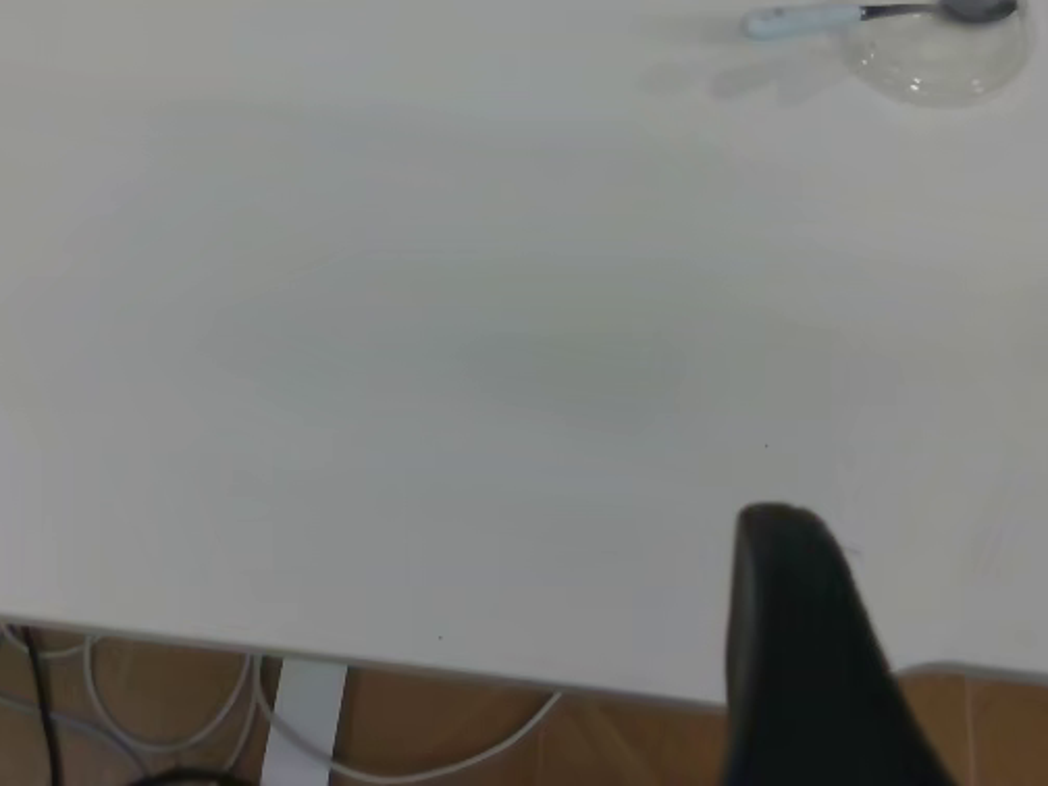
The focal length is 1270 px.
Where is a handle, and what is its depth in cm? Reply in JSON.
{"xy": [778, 21], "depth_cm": 57.2}
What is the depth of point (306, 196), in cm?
53.3
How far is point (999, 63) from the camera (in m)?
0.564
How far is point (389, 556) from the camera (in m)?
0.470
